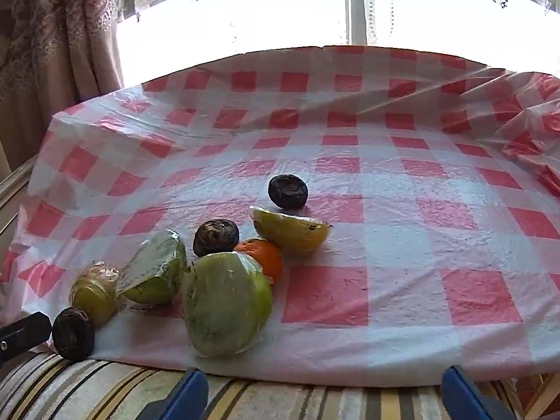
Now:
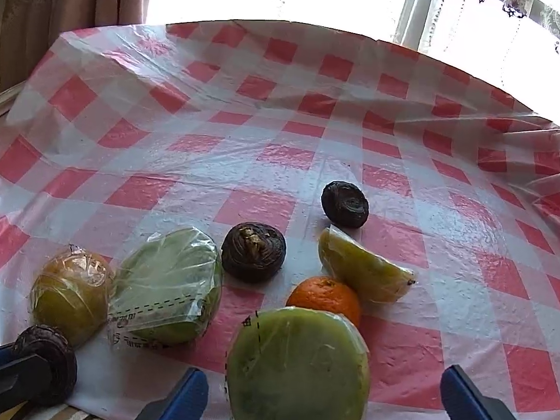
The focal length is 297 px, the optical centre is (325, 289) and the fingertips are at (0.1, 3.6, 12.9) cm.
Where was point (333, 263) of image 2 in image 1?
[259, 230]
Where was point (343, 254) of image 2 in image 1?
[260, 220]
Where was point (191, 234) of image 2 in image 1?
[165, 233]
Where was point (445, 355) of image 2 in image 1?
[369, 284]
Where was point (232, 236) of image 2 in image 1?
[198, 231]
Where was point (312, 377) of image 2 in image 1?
[225, 295]
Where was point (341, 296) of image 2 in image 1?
[258, 247]
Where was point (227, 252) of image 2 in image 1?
[196, 243]
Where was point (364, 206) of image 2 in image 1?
[302, 188]
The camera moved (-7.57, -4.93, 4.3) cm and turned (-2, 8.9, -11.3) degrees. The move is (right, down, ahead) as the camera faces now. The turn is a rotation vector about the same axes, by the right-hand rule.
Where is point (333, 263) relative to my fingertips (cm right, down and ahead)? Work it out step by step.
In image 1: (259, 230)
Lens distortion: small
Without the rotation = (259, 230) rotated by (2, -8.9, 11.3) degrees = (223, 199)
Disparity in x = 223 - 333 = -110 px
Pixels from centre = 223 - 325 = -102 px
Depth = (focal length · move right - pixels from centre · move ahead) / disparity = (297 · (-7.57) - (-102) · 4.3) / (-110) = (-2248.29 - (-438.6)) / (-110) = -1809.69 / (-110) = 16.5 cm
Right of the camera = (x - centre x) · depth / focal length = (333 - 325) · 16.5 / 297 = 0.4 cm
Down from the camera = (y - centre y) · depth / focal length = (263 - 289) · 16.5 / 297 = -1.4 cm
From the fingertips = (right, down, depth) - fingertips = (0.4, -1.4, 16.5) - (0.1, 3.6, 12.9) = (0.3, -5.0, 3.6) cm
Between the fingers? no
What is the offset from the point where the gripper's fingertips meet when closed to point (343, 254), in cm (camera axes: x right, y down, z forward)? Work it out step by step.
In image 1: (260, 220)
Lens distortion: small
Without the rotation = (260, 220) rotated by (2, -8.9, 11.3) degrees = (226, 189)
Disparity in x = 226 - 343 = -117 px
Pixels from centre = 226 - 325 = -99 px
Depth = (focal length · move right - pixels from centre · move ahead) / disparity = (297 · (-7.57) - (-99) · 4.3) / (-117) = (-2248.29 - (-425.7)) / (-117) = -1822.59 / (-117) = 15.6 cm
Right of the camera = (x - centre x) · depth / focal length = (343 - 325) · 15.6 / 297 = 0.9 cm
Down from the camera = (y - centre y) · depth / focal length = (254 - 289) · 15.6 / 297 = -1.8 cm
From the fingertips = (right, down, depth) - fingertips = (0.9, -1.8, 15.6) - (0.1, 3.6, 12.9) = (0.8, -5.4, 2.7) cm
Between the fingers? no
